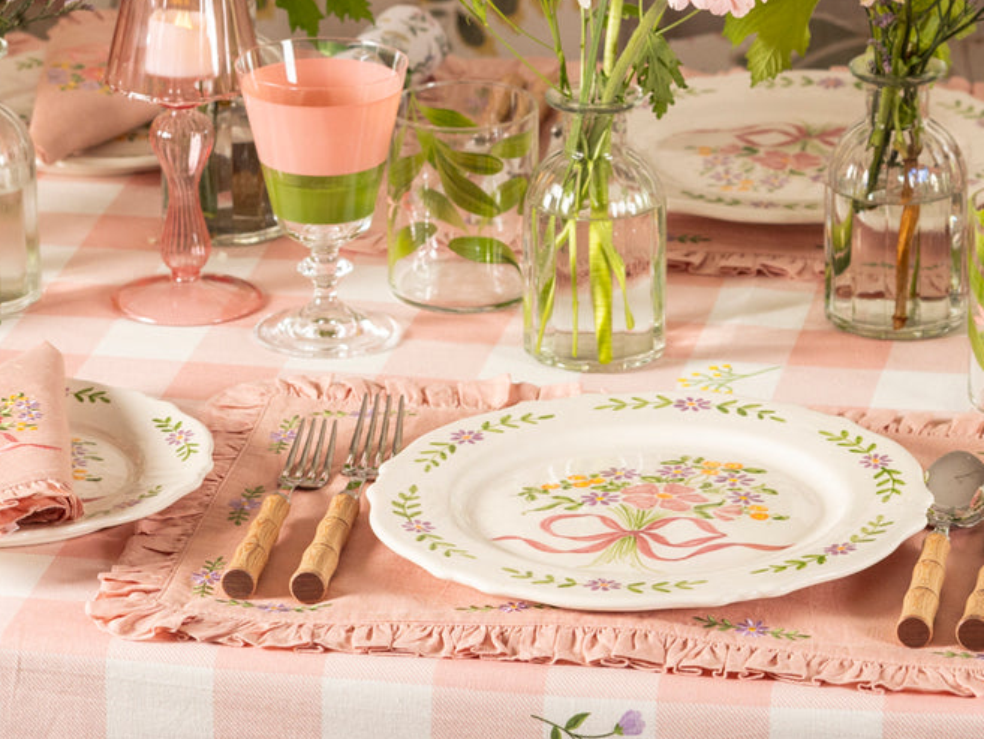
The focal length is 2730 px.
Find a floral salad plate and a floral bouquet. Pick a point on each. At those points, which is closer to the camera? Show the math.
Floral salad plate: at (647, 501), depth ≈ 121.1 cm
Floral bouquet: at (614, 56), depth ≈ 134.8 cm
Comparison: 121.1 < 134.8
Closer to the camera: floral salad plate
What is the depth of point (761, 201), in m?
1.577
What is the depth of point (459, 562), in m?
1.143
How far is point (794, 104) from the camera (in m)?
1.740
